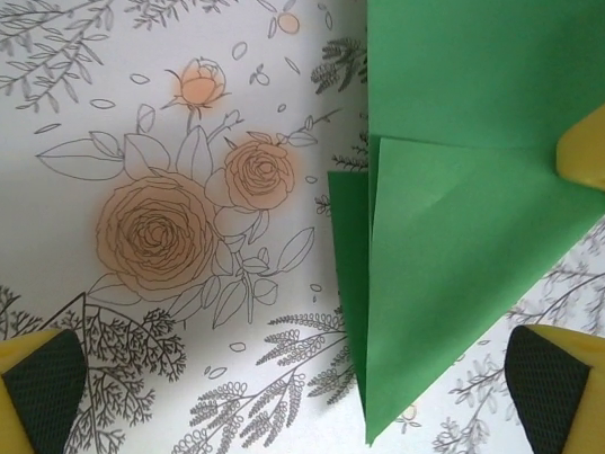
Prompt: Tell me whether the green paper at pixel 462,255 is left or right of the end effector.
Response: right

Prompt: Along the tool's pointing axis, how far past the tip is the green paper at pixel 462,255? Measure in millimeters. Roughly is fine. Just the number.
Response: 51

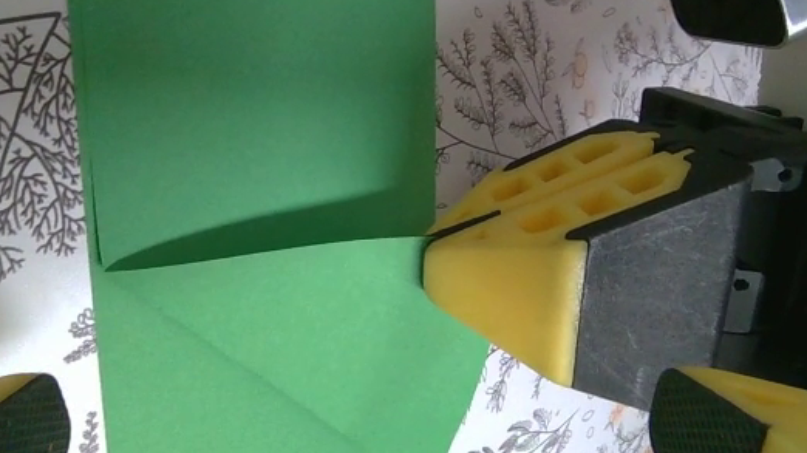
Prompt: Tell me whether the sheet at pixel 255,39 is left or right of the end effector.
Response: left

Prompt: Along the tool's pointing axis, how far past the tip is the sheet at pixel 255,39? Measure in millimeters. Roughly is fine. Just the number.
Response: 64

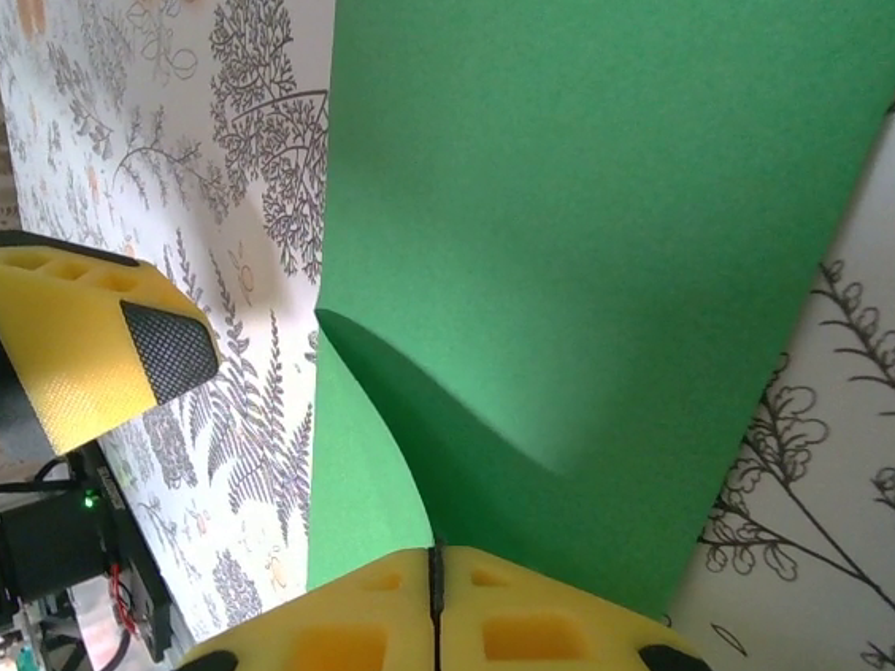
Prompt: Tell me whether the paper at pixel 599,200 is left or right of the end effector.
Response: right

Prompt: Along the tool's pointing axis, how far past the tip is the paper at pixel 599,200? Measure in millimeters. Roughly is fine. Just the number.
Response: 14

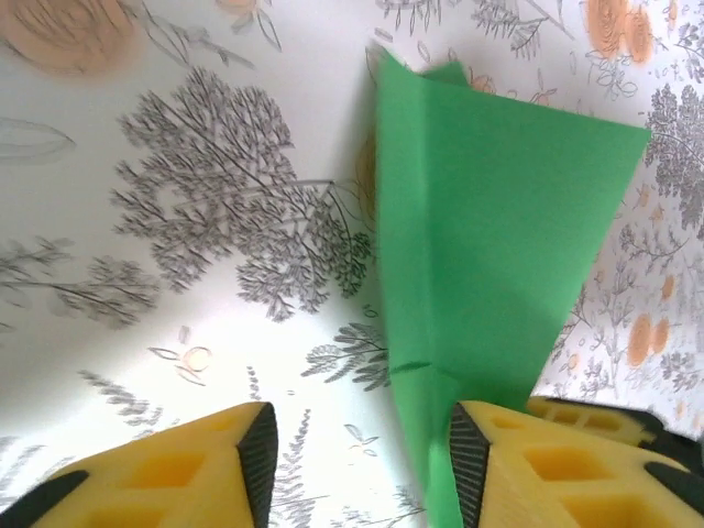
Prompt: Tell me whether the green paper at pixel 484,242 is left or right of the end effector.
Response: right

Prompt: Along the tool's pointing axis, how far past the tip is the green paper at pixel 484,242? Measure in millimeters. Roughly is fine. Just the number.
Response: 66

